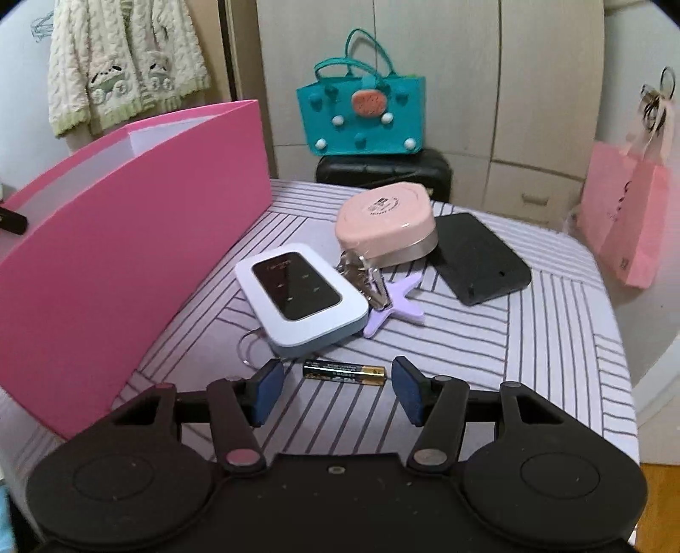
From the camera's point of view, which is nearer: the spot at pixel x=118, y=87 or the spot at pixel x=97, y=148?
1: the spot at pixel x=97, y=148
2: the spot at pixel x=118, y=87
Answer: 1: the spot at pixel x=97, y=148
From the camera's point of view, which is nearer: the spot at pixel x=210, y=527 or the spot at pixel x=204, y=271?
1: the spot at pixel x=210, y=527
2: the spot at pixel x=204, y=271
Answer: 1: the spot at pixel x=210, y=527
From the camera's point of view, which is nearer: the spot at pixel x=459, y=194 or the spot at pixel x=510, y=255?
1: the spot at pixel x=459, y=194
2: the spot at pixel x=510, y=255
Answer: 2: the spot at pixel x=510, y=255
For this image, determine the depth of the spot at pixel x=233, y=50.
1: 41 cm
2: 85 cm
3: 174 cm
4: 20 cm
Answer: 2: 85 cm
Give the 3D distance separating the spot at pixel x=204, y=271 and the spot at pixel x=459, y=194.
1: 38 cm
2: 93 cm
3: 24 cm
4: 59 cm
Answer: 2: 93 cm
Distance, the spot at pixel x=233, y=50 to the spot at pixel x=97, y=148?
1: 188 cm
2: 92 cm
3: 46 cm
4: 381 cm
Answer: 2: 92 cm
What distance is there between the spot at pixel x=210, y=527 and the spot at pixel x=510, y=255?
1: 52 cm
2: 24 cm
Answer: 2: 24 cm
